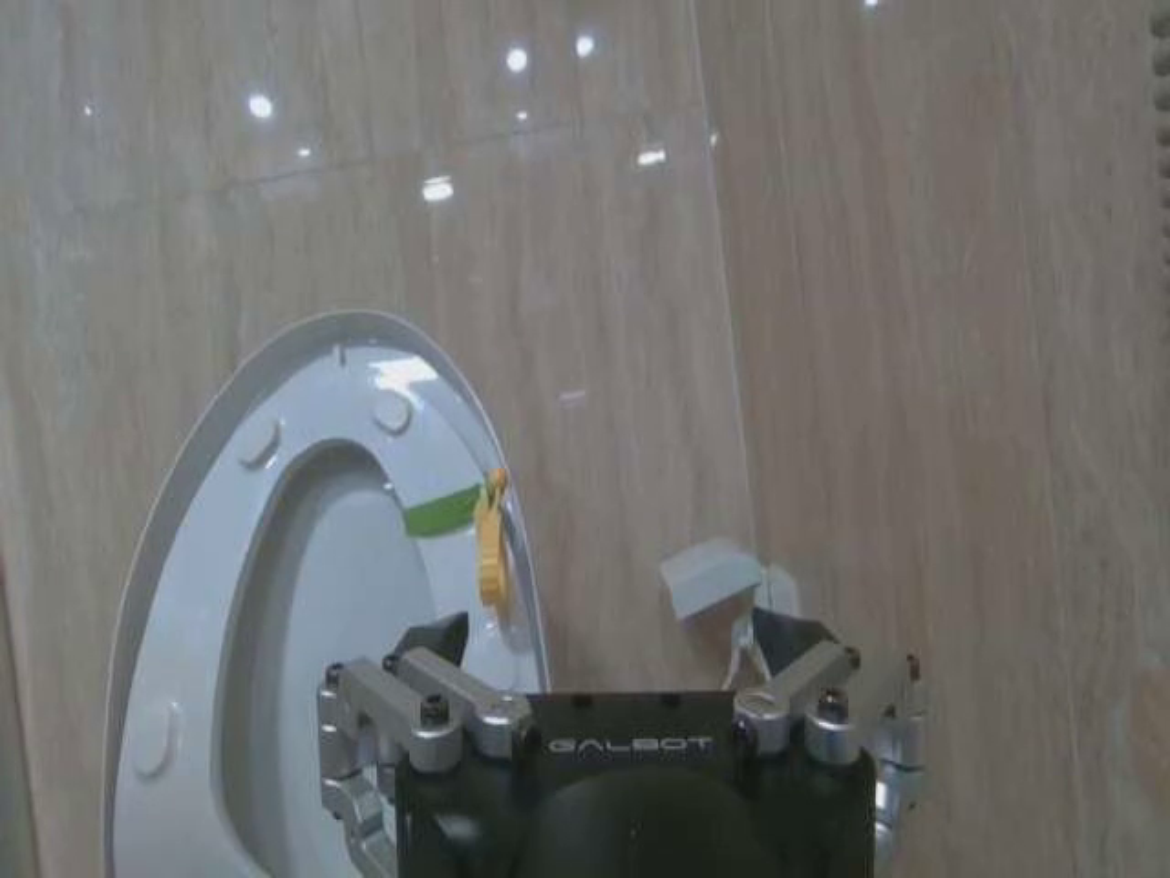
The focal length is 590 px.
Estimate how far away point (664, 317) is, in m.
0.870
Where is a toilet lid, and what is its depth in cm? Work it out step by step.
Location: (282, 566)
Edges: (125, 593), (534, 593)
Size in pixels = 534 - 125 = 409 px
True size: about 36.9 cm
Distance = focal length * true size / size in pixels = 590 * 36.9 / 409 = 53.2 cm
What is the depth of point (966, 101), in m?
0.414
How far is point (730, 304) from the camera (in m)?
0.876
